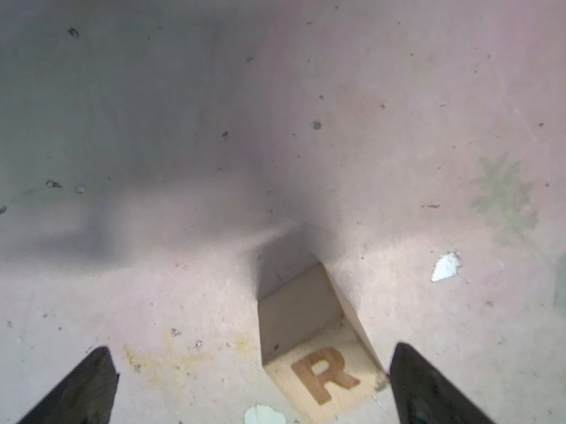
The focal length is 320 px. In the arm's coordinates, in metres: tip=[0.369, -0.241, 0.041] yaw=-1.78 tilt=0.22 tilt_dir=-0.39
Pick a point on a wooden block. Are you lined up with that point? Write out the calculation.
Wooden block: at (319, 360)
Where the gripper would land: (249, 297)
Gap right in the image ~ 0.021 m
Gap up in the image ~ -0.002 m
Image right, in the arm's axes = (cos(yaw), sin(yaw)) = (cos(-1.78), sin(-1.78)) = (-0.208, -0.978)
Image up, in the arm's axes = (-sin(yaw), cos(yaw)) = (0.978, -0.208)
Move = gap right * image right + gap up * image up = 0.021 * (-0.208, -0.978) + (-0.002) * (0.978, -0.208) = (-0.006, -0.020) m
New position = tip + move = (0.369, -0.241) + (-0.006, -0.020) = (0.363, -0.261) m
Length of the move = sqrt((-0.006)**2 + (-0.020)**2) = 0.021 m
Lined up (within 0.02 m)? 0.021 >= 0.02, so no
